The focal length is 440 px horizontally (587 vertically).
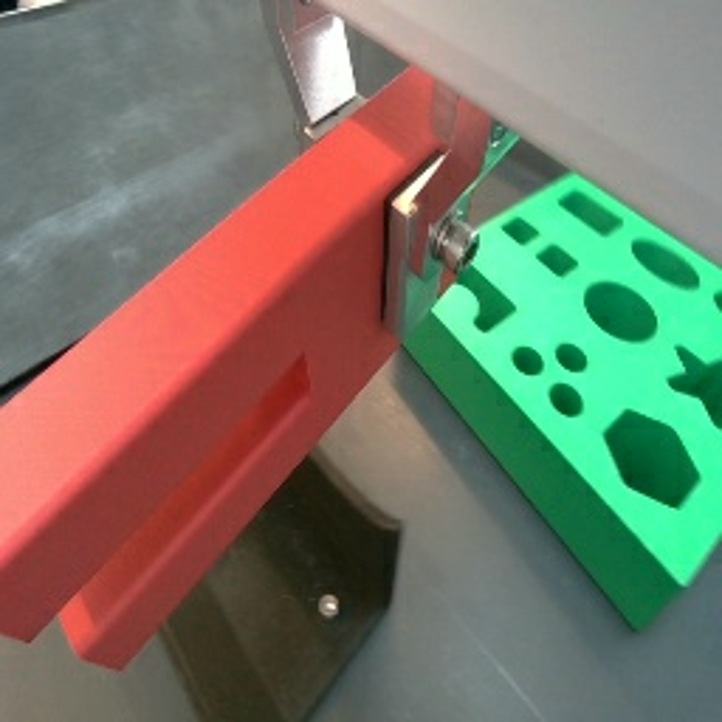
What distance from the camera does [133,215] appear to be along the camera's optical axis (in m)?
0.39

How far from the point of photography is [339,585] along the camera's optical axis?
0.26 metres

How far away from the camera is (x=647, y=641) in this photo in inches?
10.02

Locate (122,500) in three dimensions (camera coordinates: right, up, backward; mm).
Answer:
(-51, -23, -96)

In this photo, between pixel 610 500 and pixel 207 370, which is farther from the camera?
pixel 610 500

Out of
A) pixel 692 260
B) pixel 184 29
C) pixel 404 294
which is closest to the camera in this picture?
pixel 404 294

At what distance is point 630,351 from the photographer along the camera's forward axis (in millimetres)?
308

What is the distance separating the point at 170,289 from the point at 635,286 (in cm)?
36.2

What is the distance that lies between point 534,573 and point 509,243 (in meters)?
0.20

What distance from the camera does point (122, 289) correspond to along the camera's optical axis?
0.38 m

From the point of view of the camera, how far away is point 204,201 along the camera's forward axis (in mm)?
425

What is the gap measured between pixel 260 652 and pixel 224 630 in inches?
0.89

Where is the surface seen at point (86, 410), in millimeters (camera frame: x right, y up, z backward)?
(-56, -8, -92)

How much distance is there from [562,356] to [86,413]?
1.009 feet

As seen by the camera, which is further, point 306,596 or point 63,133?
point 63,133

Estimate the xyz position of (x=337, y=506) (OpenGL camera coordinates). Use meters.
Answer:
(-0.009, -0.062, -0.250)

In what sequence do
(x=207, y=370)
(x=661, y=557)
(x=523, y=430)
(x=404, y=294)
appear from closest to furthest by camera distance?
(x=207, y=370) < (x=404, y=294) < (x=661, y=557) < (x=523, y=430)

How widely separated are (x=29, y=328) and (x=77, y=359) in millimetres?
320

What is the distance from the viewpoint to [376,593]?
257 mm

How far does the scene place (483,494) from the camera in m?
0.30

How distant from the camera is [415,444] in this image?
0.33 m

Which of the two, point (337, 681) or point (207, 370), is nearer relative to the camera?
point (207, 370)

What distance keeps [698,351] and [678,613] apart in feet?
0.45
